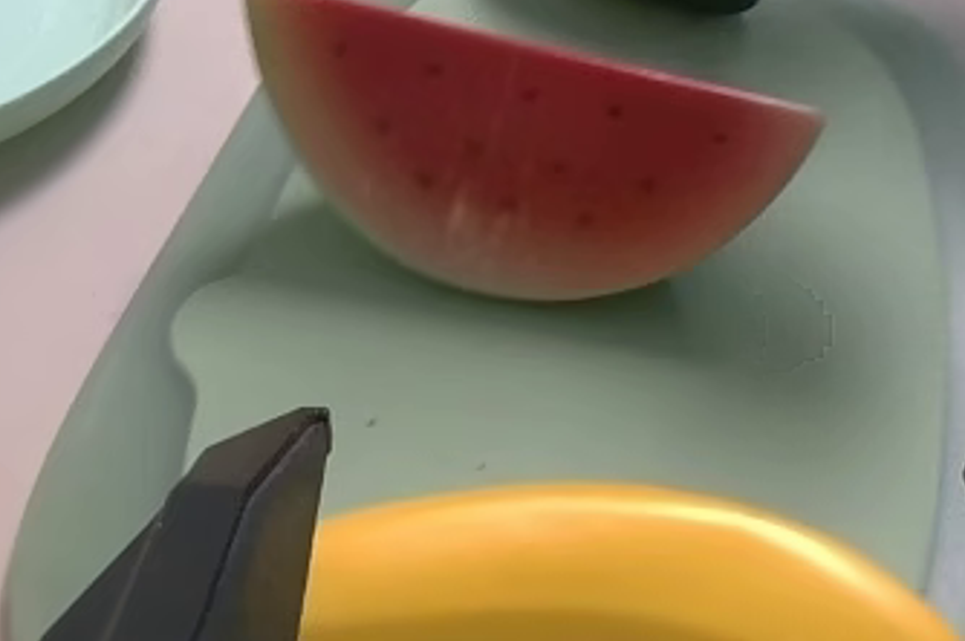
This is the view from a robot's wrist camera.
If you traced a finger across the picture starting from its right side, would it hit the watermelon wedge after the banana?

yes

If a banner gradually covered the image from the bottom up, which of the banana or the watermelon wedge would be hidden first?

the banana

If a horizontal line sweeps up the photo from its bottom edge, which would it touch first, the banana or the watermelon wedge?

the banana

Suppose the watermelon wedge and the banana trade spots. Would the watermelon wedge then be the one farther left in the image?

no

